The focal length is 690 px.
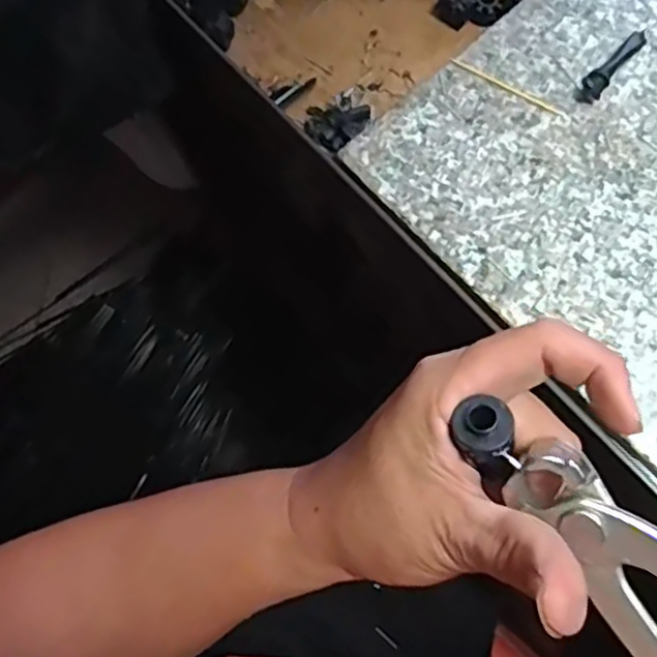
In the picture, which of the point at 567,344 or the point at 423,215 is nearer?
the point at 567,344

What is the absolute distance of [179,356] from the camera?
1.03m

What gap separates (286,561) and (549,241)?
6.97 inches

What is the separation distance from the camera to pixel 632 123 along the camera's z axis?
1.041ft

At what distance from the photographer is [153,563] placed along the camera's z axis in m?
0.27

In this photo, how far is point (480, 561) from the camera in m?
0.20

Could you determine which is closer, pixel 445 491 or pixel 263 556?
pixel 445 491

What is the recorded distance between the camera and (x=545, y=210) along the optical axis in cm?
30.9

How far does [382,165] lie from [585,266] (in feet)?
0.34

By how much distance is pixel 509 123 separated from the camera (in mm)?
322

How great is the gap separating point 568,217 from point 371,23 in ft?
0.53

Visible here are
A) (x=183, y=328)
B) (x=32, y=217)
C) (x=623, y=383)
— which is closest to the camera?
(x=623, y=383)

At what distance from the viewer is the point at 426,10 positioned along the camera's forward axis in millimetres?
373

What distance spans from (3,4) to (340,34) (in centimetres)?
18.9

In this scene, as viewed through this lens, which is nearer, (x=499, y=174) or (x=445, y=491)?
(x=445, y=491)

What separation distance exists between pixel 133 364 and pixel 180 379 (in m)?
0.10

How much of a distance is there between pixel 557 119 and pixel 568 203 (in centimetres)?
4.5

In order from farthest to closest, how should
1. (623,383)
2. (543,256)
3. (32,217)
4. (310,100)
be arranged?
(32,217) → (310,100) → (543,256) → (623,383)

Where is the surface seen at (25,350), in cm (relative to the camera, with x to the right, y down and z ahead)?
(-50.1, 3.5, 117.9)

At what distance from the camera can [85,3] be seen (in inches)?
14.59

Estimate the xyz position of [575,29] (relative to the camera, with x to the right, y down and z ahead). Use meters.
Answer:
(0.125, -0.151, 0.333)

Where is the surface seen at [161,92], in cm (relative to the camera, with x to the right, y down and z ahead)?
(-9.8, -14.0, 40.7)

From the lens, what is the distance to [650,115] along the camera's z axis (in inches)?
12.51
